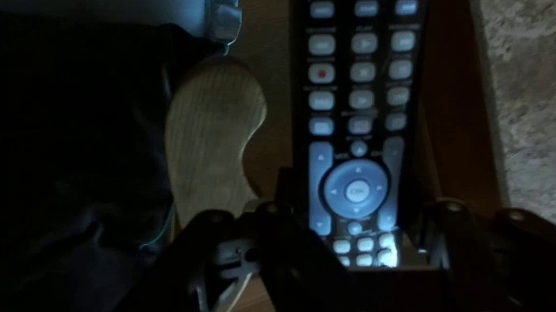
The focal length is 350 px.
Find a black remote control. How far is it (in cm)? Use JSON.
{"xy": [356, 6], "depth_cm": 11.7}
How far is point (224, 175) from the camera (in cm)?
24.0
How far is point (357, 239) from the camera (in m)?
0.152
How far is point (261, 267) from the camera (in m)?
0.121
